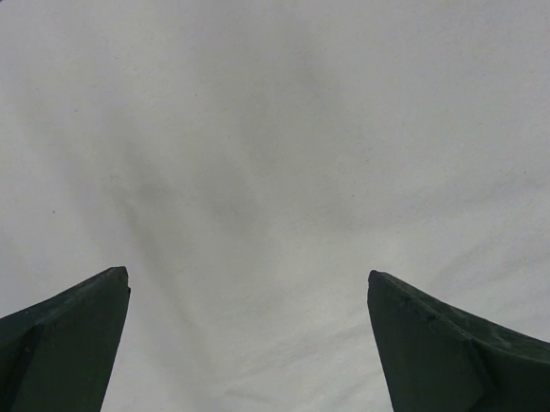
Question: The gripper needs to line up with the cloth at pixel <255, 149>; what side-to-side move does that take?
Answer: 0.4 cm right.

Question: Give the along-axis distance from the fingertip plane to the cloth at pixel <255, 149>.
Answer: 12.1 cm.

